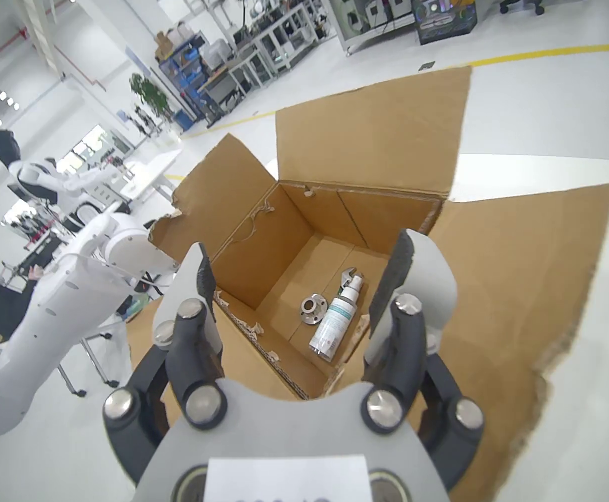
**Question:** i need the depth for pixel [205, 128]
Roughly is fine.
**Answer:** 17 feet.

**Question:** i need the depth for pixel [421, 24]
Roughly is fine.
**Answer:** 7 feet.

**Question:** i need the depth for pixel [251, 106]
Roughly is fine.
**Answer:** 14 feet.

**Question:** i need the depth for pixel [53, 409]
Roughly is fine.
**Answer:** 6 feet.

**Question:** Is pixel [305, 187] nearer the camera than pixel [466, 309], or is it the reverse?
**Answer:** Pixel [466, 309].

**Question:** how far apart pixel [251, 106] and pixel [305, 187]
Roughly is fine.
**Answer:** 15 feet.

**Question:** What's the straight distance from pixel [313, 182] over to pixel [53, 409]? Roughly is fine.
**Answer:** 9 feet.

